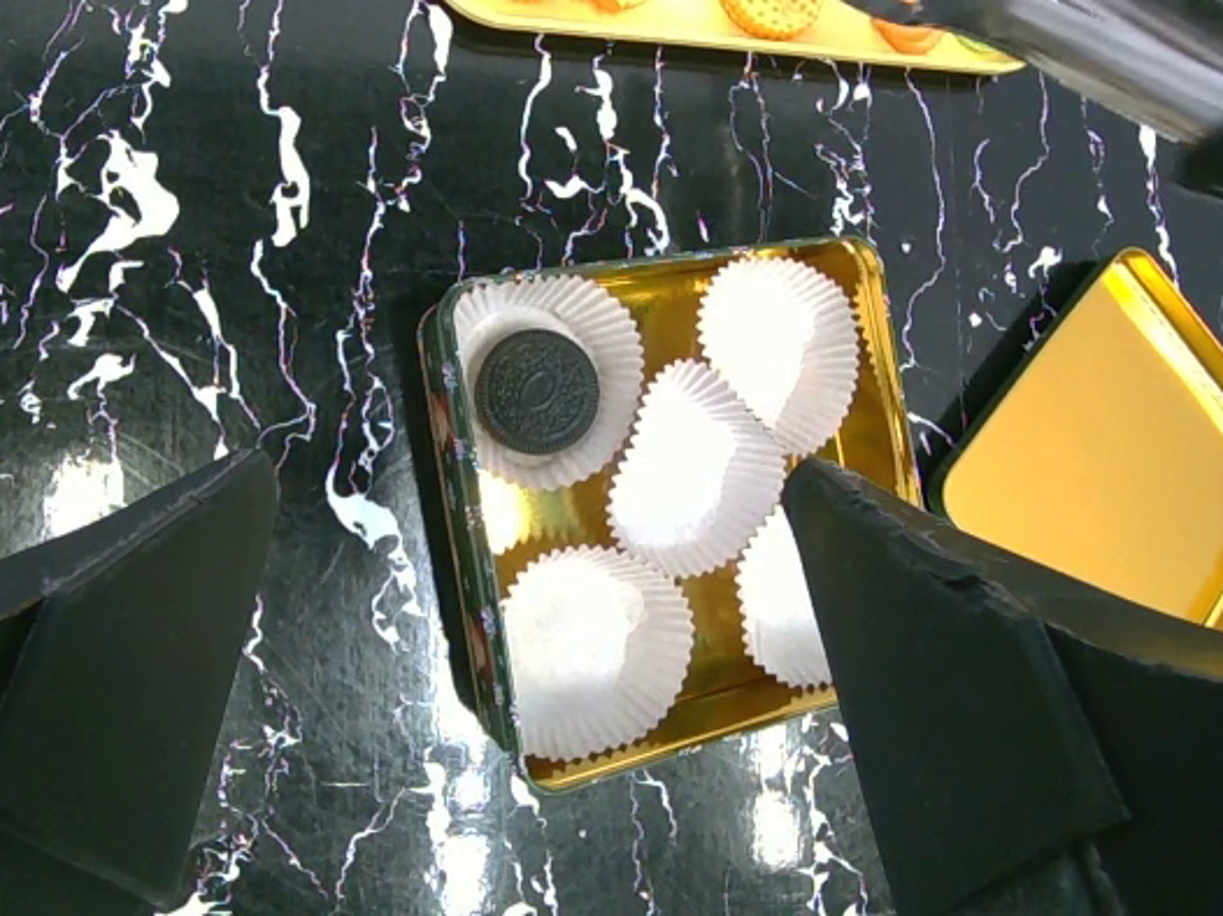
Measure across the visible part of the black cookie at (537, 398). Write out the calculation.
Actual size: about 4.5 cm
Edge pixels: (537, 331), (537, 454)
Apparent size = 454 - 331 = 123 px
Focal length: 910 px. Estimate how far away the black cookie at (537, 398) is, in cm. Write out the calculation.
Distance = focal length * actual size / apparent size = 910 * 4.5 / 123 = 33.3 cm
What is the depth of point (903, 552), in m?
0.11
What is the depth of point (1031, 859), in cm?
8.0
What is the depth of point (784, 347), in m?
0.35
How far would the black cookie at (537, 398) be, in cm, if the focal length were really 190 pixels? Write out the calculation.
Distance = focal length * actual size / apparent size = 190 * 4.5 / 123 = 7.0 cm
